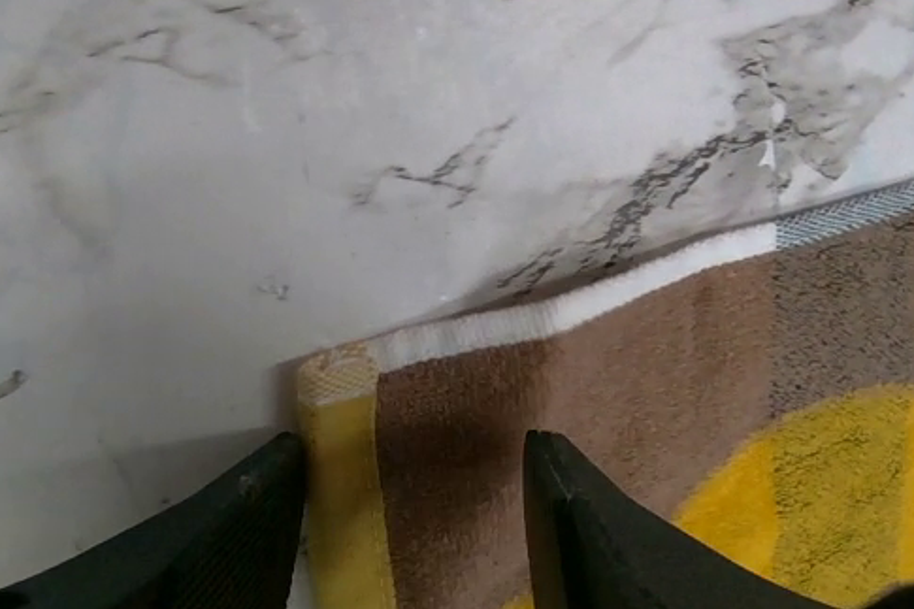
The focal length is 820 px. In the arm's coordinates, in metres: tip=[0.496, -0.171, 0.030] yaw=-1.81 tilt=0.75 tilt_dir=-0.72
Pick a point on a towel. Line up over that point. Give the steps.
Towel: at (907, 385)
Where the gripper would land: (395, 434)
Error right in the image ≈ 0.142 m
Error up in the image ≈ -0.005 m, ignoring height (the point only appears above the landing spot because of the viewpoint)
Image right, in the arm's axes = (cos(yaw), sin(yaw)) = (cos(-1.81), sin(-1.81)) = (-0.237, -0.972)
Image up, in the arm's axes = (-sin(yaw), cos(yaw)) = (0.972, -0.237)
Move = error right × image right + error up × image up = 0.142 × (-0.237, -0.972) + (-0.005) × (0.972, -0.237) = (-0.039, -0.137) m
New position = tip + move = (0.496, -0.171) + (-0.039, -0.137) = (0.457, -0.308) m
Distance to move = √((-0.039)² + (-0.137)²) = 0.142 m
Lined up before moving (within 0.02 m)? 0.142 ≥ 0.02, so no
